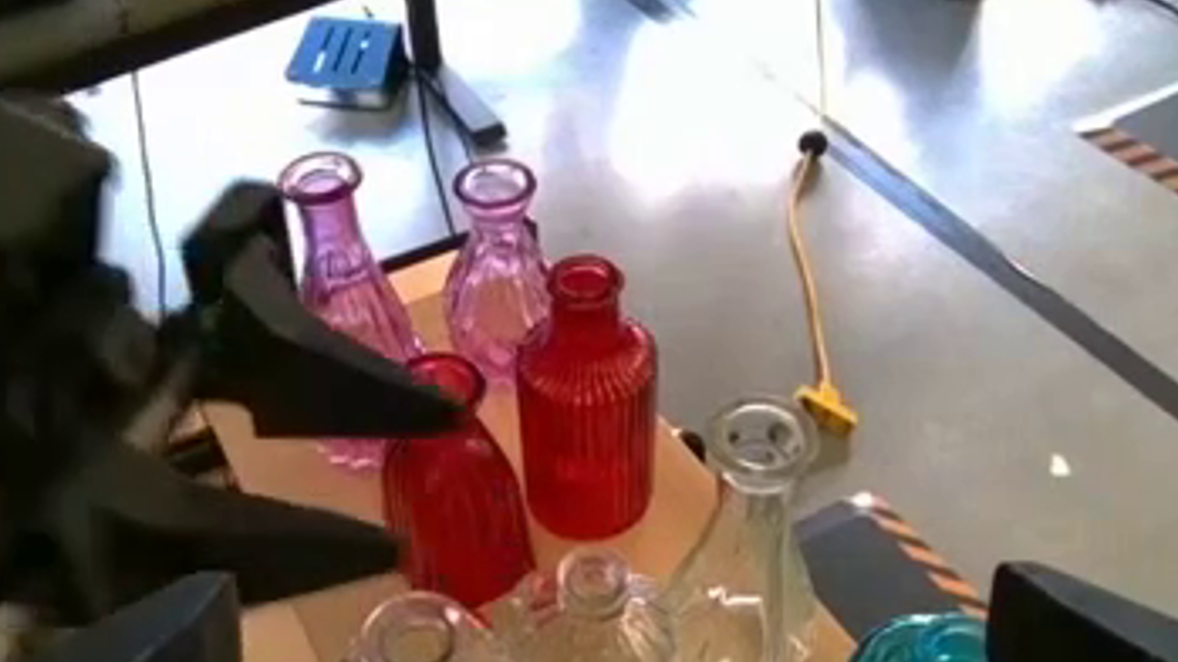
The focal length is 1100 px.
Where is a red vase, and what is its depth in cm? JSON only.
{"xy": [585, 359], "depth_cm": 42.8}
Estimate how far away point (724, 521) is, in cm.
38.0
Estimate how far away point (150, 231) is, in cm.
232.4
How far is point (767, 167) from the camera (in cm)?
242.1
